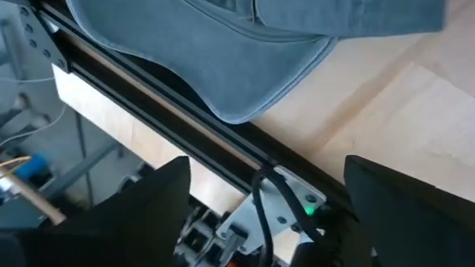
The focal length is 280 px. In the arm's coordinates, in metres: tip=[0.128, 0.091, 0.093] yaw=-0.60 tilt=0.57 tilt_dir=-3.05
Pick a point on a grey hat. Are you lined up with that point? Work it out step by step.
Grey hat: at (239, 21)
Where the gripper would land: (309, 80)
Offset right in the picture ≈ -0.053 m
Offset up in the picture ≈ 0.018 m
Picture right, in the arm's axes = (cos(yaw), sin(yaw)) = (cos(-0.60), sin(-0.60)) = (0.825, -0.565)
Picture up, in the arm's axes = (-sin(yaw), cos(yaw)) = (0.565, 0.825)
Move = offset right × picture right + offset up × picture up = -0.053 × (0.825, -0.565) + 0.018 × (0.565, 0.825) = (-0.034, 0.045) m
New position = tip + move = (0.128, 0.091) + (-0.034, 0.045) = (0.094, 0.136) m
Length of the move = √((-0.034)² + 0.045²) = 0.056 m
Lined up (within 0.02 m)? 0.056 ≥ 0.02, so no
